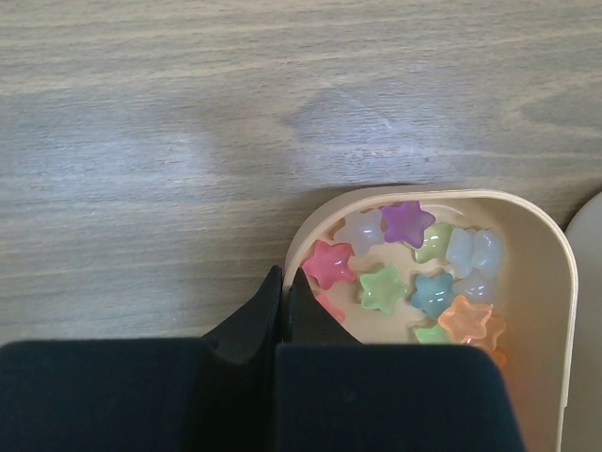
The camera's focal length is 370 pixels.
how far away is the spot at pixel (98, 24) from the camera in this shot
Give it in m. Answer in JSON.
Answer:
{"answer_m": 0.135}
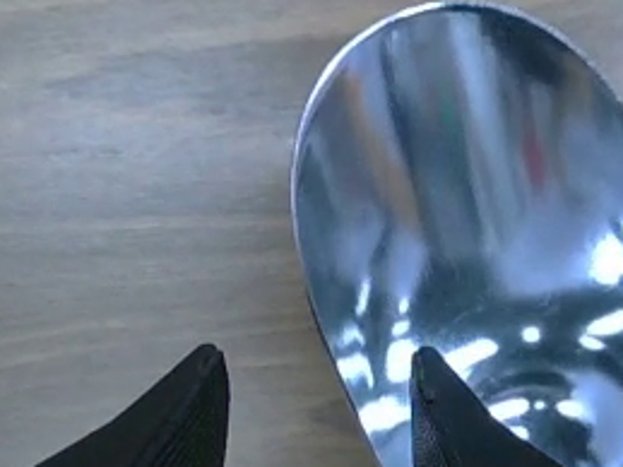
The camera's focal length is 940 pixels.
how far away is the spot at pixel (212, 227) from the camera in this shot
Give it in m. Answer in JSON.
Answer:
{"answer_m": 0.200}
